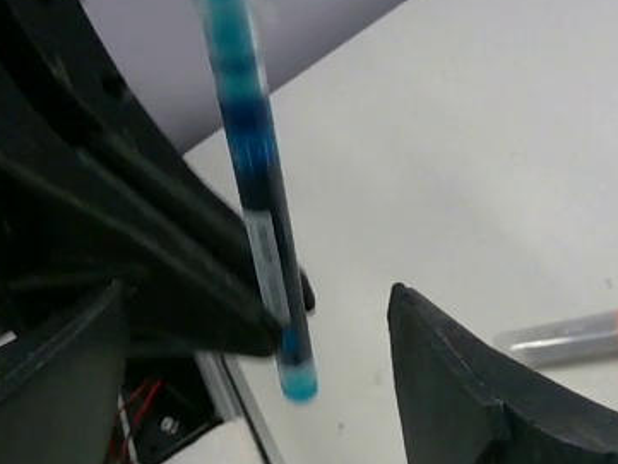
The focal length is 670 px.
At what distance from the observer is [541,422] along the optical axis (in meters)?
0.077

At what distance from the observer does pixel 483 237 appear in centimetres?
49.8

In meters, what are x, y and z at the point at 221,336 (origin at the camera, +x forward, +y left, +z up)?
(0.167, 0.022, -0.026)

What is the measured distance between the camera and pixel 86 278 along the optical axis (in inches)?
6.81

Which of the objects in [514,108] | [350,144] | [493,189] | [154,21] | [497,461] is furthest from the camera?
[154,21]

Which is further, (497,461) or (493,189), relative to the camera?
(493,189)

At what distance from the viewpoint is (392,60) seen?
2.276ft

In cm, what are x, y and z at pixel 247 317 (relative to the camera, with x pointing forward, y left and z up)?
(16.0, 1.5, -2.0)

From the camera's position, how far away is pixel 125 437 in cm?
51.0

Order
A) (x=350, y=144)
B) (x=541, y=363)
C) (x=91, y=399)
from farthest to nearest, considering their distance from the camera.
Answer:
(x=350, y=144) > (x=541, y=363) > (x=91, y=399)

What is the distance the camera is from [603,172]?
1.606ft

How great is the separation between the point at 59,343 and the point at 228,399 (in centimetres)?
40.7

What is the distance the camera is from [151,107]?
0.748 metres

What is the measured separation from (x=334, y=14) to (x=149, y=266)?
0.674 meters

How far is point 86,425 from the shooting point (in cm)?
11.6

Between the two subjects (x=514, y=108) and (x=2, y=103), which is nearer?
(x=2, y=103)

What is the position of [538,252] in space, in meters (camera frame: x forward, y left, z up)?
(0.469, -0.157, -0.014)

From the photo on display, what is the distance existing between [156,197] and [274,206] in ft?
0.139

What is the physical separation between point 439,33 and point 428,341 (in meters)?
0.631

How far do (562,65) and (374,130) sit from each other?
0.172 metres

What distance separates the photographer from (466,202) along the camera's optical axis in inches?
20.73

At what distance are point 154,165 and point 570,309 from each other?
33.7 cm

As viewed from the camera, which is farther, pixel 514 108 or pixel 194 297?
pixel 514 108
